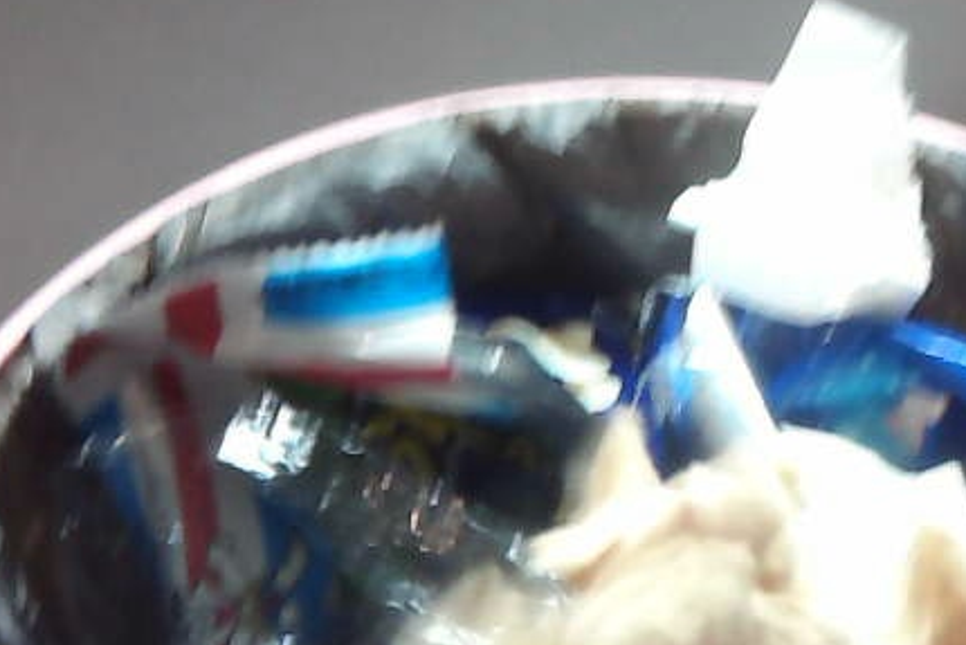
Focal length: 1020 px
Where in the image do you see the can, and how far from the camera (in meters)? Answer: (315, 149), 0.23 meters
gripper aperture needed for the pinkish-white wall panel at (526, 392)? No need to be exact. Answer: Not visible.
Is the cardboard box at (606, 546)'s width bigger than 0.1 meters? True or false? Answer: Can't see any cardboard box.
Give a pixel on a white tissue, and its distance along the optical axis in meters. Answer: (821, 183), 0.23 meters
